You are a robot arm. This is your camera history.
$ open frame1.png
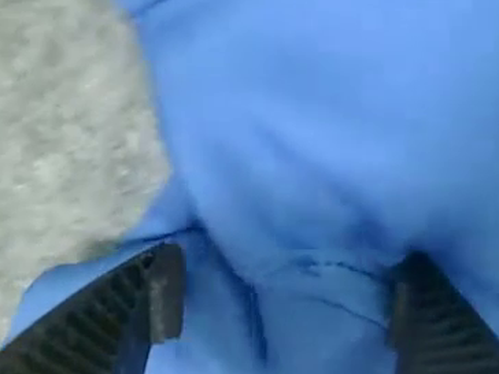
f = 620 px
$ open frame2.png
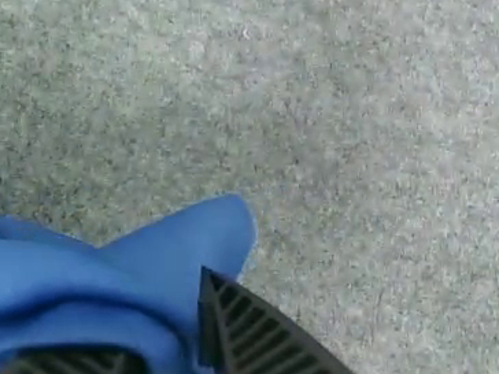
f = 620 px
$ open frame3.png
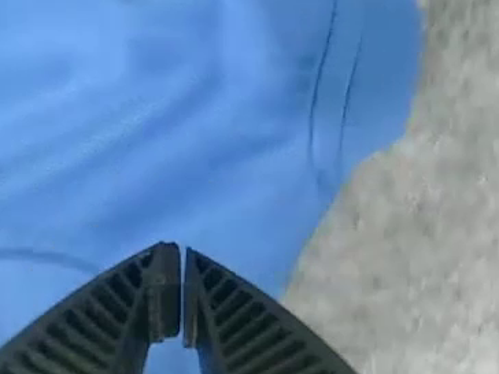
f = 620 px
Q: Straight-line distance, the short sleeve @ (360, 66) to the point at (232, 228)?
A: 6.4 centimeters
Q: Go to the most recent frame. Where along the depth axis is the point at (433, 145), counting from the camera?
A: 20.6 centimeters
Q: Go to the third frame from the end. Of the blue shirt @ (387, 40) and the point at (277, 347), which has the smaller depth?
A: The blue shirt @ (387, 40)
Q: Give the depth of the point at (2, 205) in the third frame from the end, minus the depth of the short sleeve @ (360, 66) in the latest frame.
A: -5.4 centimeters
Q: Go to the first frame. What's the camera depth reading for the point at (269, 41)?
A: 10.5 centimeters
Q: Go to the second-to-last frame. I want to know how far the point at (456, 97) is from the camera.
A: 35.9 centimeters
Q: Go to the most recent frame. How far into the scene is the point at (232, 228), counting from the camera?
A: 20.1 centimeters
